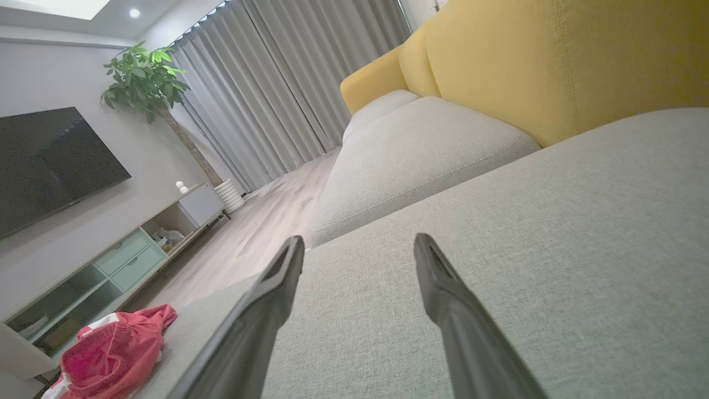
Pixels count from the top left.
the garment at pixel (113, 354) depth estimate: 35 cm.
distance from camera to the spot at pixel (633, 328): 16 cm.
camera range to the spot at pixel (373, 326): 25 cm.
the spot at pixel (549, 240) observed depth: 24 cm.
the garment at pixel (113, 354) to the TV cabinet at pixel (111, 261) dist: 200 cm.
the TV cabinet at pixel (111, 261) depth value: 182 cm.
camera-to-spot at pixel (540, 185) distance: 31 cm.
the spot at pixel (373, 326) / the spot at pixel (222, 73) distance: 404 cm.
